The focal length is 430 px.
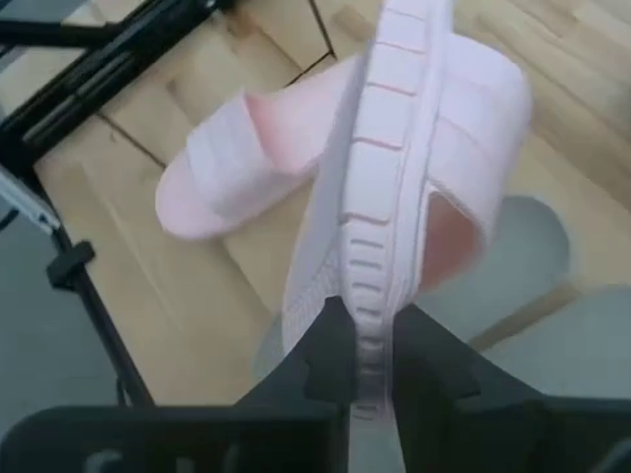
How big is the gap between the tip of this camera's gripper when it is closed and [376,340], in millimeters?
9

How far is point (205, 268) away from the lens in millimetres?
447

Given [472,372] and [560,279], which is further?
[560,279]

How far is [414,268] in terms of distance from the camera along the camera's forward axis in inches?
3.96

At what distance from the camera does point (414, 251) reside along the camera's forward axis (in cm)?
10.0

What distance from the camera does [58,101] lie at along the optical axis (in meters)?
0.569

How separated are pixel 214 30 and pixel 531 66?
0.376m

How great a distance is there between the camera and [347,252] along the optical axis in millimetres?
104

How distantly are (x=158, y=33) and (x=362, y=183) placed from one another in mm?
538

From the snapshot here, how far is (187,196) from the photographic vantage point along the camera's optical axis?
0.381 metres

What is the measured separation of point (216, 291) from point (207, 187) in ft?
0.398

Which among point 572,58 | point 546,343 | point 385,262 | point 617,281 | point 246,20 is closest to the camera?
point 385,262

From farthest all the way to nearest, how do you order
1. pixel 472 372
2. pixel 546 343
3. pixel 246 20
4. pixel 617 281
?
1. pixel 246 20
2. pixel 617 281
3. pixel 546 343
4. pixel 472 372

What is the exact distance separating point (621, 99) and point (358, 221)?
1.331ft

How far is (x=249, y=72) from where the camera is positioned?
510 millimetres

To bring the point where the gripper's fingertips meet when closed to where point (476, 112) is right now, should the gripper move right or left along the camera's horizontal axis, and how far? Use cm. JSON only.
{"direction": "right", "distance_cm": 3.3}

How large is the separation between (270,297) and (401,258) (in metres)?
0.281

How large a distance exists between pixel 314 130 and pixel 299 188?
0.176 feet

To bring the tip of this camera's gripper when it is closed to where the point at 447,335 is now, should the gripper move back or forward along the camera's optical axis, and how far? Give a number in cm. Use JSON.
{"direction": "back", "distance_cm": 2.7}

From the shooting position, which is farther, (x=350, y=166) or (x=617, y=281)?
(x=617, y=281)

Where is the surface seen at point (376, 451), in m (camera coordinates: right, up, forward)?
(0.039, -0.138, 0.271)

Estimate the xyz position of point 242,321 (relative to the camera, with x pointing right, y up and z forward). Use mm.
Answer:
(-71, -83, 419)

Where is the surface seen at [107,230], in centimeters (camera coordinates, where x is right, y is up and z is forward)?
(-23.9, 0.7, 49.8)

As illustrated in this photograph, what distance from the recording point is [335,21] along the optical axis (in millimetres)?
498

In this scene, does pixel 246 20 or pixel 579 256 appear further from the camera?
pixel 246 20

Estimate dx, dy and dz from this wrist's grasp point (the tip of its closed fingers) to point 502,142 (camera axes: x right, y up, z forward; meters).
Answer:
(0.043, 0.048, 0.020)

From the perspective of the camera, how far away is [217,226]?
382mm
